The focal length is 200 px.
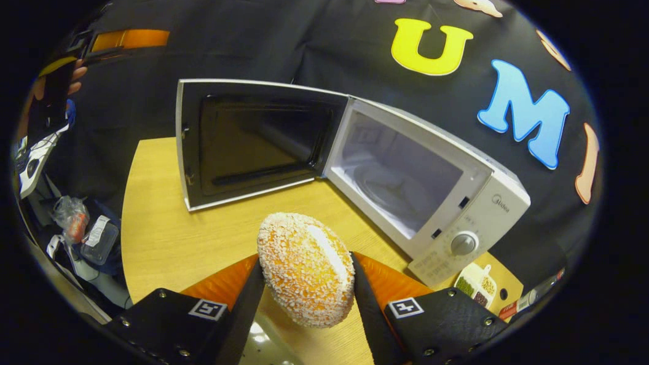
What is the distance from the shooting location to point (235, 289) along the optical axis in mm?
85

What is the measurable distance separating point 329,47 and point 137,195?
1039mm

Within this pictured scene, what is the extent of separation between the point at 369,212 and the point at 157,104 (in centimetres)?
115.1

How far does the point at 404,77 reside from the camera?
615 millimetres

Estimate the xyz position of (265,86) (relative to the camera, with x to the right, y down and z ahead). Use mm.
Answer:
(-85, -163, 251)

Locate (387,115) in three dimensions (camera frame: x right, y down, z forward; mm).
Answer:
(123, -143, 344)

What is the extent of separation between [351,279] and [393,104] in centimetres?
74.5

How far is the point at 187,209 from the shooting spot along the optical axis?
29.3cm

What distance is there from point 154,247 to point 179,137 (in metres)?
0.199

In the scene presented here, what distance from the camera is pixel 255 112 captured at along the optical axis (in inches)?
10.79

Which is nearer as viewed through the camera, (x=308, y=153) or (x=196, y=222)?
(x=196, y=222)

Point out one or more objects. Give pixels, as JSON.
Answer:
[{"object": "white microwave", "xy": [433, 195]}, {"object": "pale dish", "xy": [267, 352]}, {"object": "small seed container", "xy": [479, 285]}]

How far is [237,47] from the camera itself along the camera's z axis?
77.5 cm

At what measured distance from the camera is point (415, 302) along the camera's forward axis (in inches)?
2.67

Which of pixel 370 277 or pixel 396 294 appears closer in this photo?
pixel 396 294

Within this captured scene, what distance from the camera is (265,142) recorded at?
33.3 centimetres

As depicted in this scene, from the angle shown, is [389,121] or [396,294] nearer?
[396,294]

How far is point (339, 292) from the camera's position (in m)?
0.102
